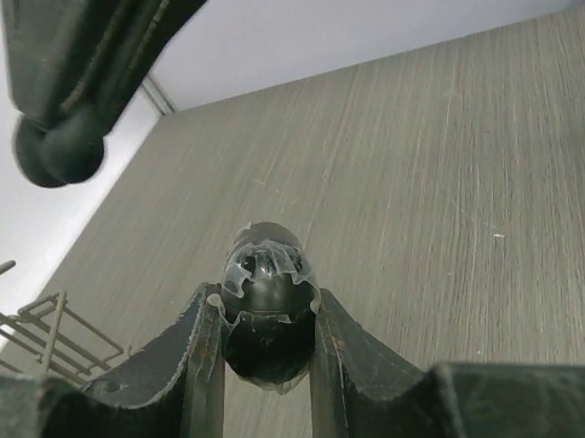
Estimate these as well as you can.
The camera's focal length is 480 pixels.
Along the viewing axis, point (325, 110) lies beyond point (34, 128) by 57.3cm.
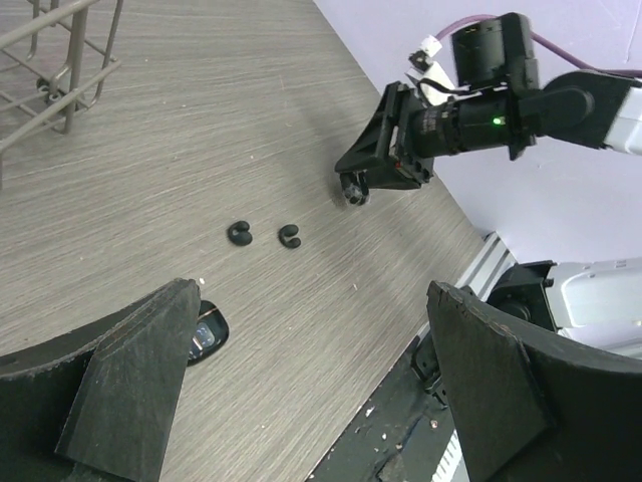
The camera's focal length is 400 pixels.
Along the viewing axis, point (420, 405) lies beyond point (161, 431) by 32.3cm.
